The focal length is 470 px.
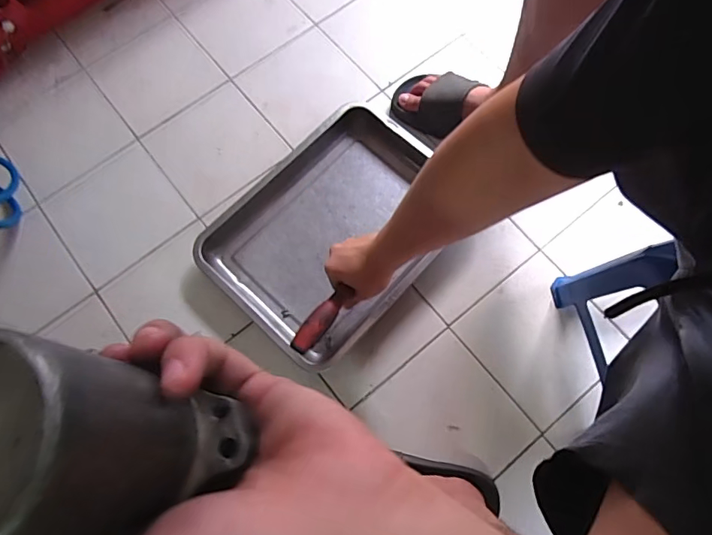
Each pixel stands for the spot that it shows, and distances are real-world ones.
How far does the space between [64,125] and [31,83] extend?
10.9 centimetres

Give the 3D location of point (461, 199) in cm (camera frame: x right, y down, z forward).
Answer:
(8.8, -5.7, 39.2)

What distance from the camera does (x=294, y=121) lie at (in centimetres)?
83.2

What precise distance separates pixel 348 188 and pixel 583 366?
457 millimetres

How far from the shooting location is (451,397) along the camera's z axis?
2.283ft

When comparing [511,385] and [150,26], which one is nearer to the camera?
[511,385]

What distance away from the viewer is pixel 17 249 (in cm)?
77.1

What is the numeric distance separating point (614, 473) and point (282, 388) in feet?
0.866

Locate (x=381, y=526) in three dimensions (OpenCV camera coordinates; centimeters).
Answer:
(0.7, 7.1, 12.9)

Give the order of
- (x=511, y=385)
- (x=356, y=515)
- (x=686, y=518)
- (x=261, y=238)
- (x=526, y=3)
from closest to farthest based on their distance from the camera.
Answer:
(x=356, y=515)
(x=686, y=518)
(x=526, y=3)
(x=511, y=385)
(x=261, y=238)

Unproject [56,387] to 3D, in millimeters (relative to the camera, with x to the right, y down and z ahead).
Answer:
(-63, 25, 99)

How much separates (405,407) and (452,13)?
29.10 inches

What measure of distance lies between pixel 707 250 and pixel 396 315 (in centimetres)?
42.0

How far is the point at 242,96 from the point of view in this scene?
0.857 meters

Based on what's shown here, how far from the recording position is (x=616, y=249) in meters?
0.732

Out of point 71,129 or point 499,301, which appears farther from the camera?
point 71,129

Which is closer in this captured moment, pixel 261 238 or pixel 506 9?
pixel 261 238

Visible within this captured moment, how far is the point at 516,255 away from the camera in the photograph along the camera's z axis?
2.490 feet

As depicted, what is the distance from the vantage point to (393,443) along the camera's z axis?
664 millimetres

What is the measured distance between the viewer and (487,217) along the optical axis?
16.19 inches

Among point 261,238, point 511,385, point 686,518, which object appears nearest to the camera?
point 686,518

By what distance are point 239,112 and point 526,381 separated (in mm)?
661

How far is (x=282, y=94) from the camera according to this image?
2.819ft
